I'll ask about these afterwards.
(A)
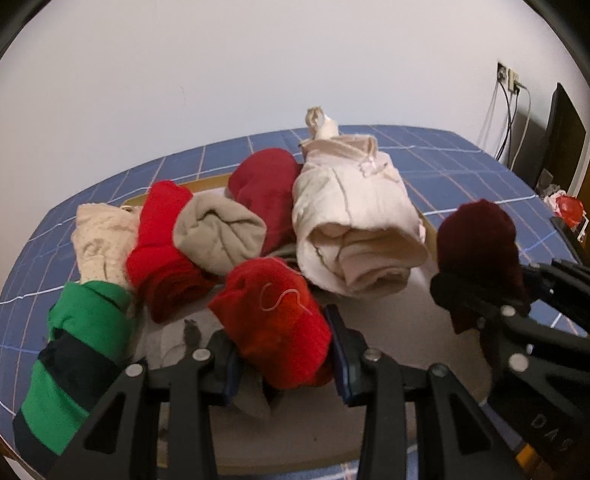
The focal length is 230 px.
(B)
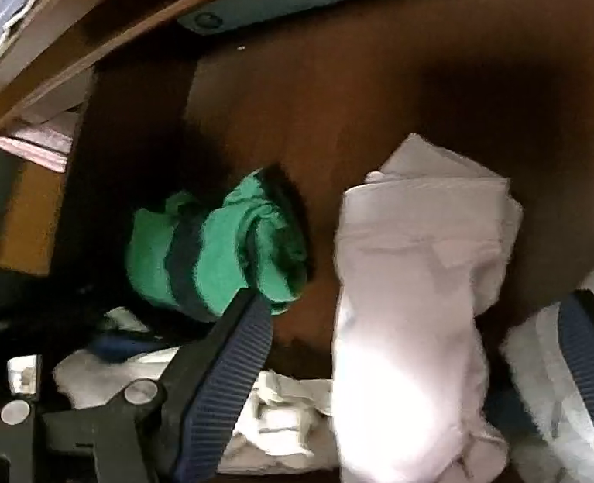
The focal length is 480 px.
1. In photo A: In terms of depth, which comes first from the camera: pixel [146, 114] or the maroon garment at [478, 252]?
The nearer one is the maroon garment at [478, 252].
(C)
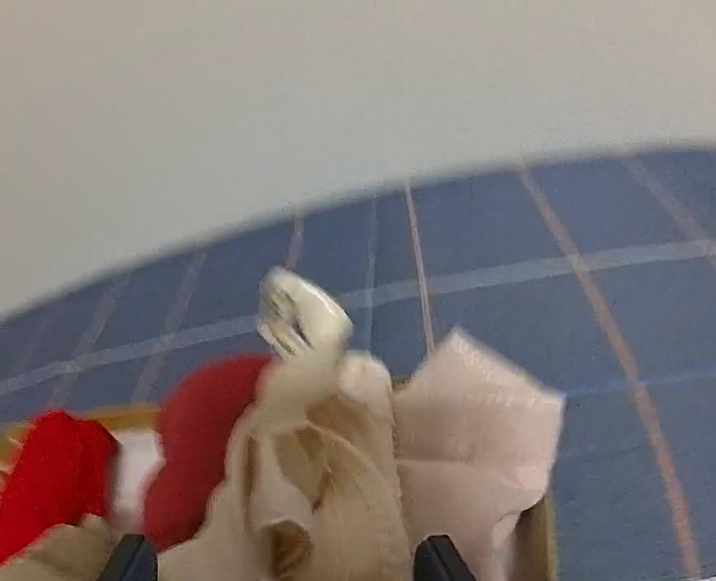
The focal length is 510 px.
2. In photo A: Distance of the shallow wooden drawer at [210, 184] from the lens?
That's 25.3 cm.
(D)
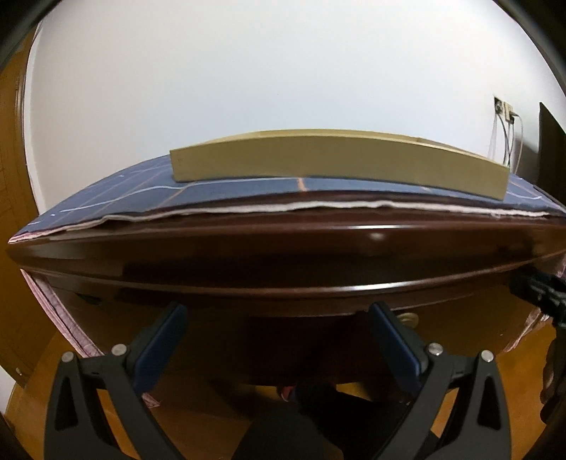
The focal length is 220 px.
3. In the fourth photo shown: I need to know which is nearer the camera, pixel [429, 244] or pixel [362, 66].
Pixel [429, 244].
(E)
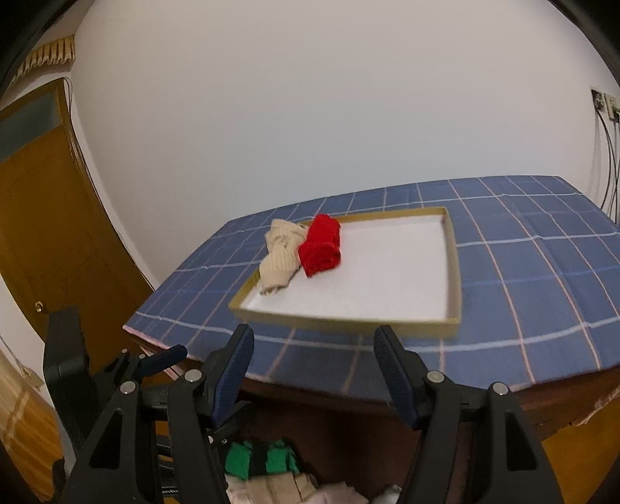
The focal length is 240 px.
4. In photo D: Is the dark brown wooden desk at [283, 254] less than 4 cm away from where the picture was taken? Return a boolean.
False
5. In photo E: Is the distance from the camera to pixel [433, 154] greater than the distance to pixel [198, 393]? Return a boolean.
True
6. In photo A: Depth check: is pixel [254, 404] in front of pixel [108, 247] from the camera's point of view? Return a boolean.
True
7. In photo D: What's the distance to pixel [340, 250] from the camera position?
9.6 cm from the camera.
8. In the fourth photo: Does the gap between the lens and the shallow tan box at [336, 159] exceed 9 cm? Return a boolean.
True
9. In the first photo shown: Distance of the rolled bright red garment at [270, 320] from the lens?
It's about 8.3 cm away.
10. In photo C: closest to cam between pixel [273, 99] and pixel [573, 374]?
Pixel [573, 374] is in front.
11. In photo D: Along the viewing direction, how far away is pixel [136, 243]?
The depth is 10.2 cm.
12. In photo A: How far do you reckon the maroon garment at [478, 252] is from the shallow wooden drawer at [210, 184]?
Close to 25.9 cm.
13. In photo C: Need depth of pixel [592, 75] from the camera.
Estimated at 34.3 cm.
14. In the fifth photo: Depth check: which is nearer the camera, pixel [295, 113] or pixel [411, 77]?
The nearer one is pixel [411, 77].
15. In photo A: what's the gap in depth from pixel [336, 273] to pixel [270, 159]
It's 9.2 cm farther away.
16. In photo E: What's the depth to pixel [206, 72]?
Around 50.3 cm.
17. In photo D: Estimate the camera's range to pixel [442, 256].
9.4 cm, roughly.
